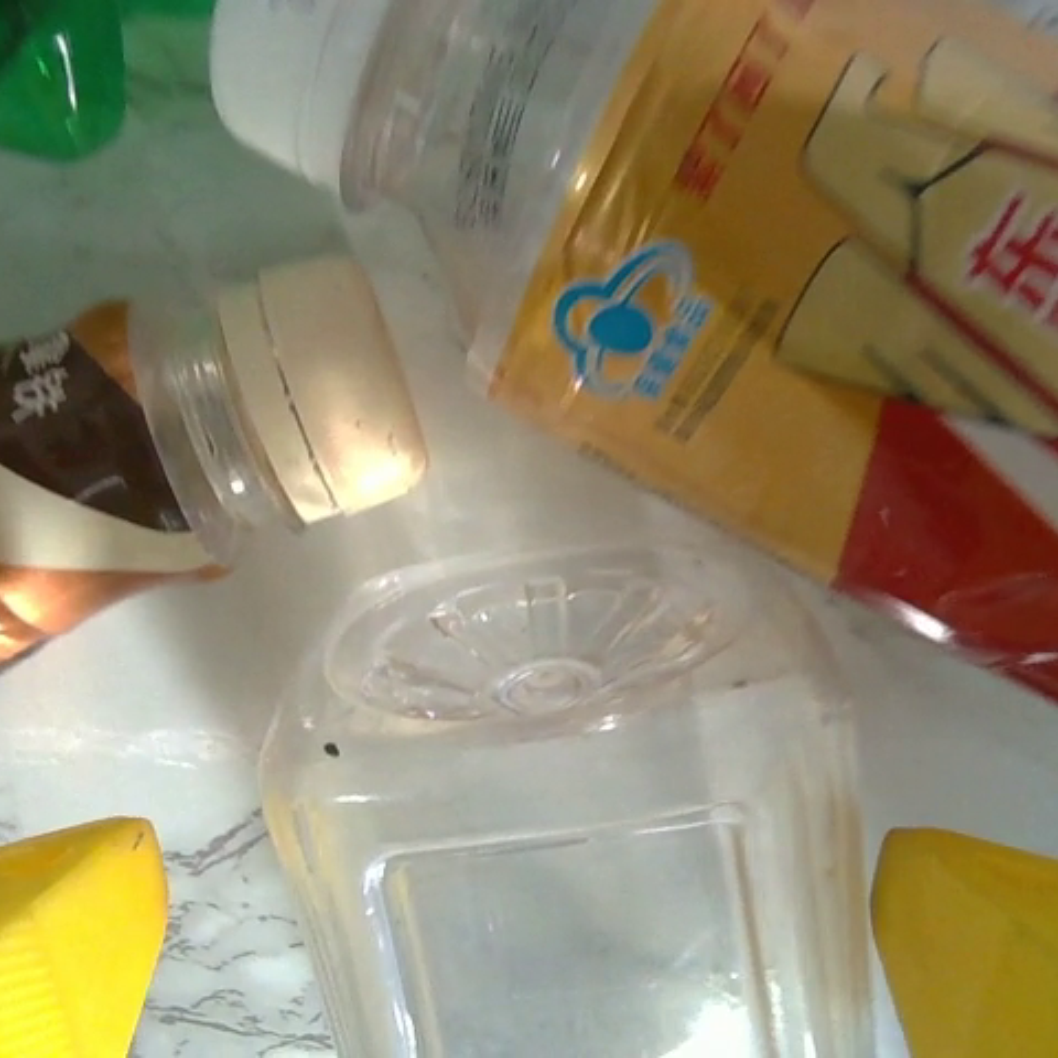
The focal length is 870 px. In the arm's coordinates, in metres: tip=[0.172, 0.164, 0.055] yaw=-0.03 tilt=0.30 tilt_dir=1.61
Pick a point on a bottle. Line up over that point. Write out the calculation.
Bottle: at (9, 486)
Where the gripper would land: (527, 730)
Error right in the picture ≈ -0.056 m
Error up in the picture ≈ 0.040 m
Picture right, in the arm's axes = (cos(yaw), sin(yaw)) = (cos(-0.03), sin(-0.03)) = (1.000, -0.030)
Picture up, in the arm's axes = (-sin(yaw), cos(yaw)) = (0.030, 1.000)
Move = error right × picture right + error up × picture up = -0.056 × (1.000, -0.030) + 0.040 × (0.030, 1.000) = (-0.055, 0.042) m
New position = tip + move = (0.172, 0.164) + (-0.055, 0.042) = (0.117, 0.206) m
Distance to move = √((-0.055)² + 0.042²) = 0.069 m
Lined up to begin with (within 0.02 m)? 0.069 ≥ 0.02, so no
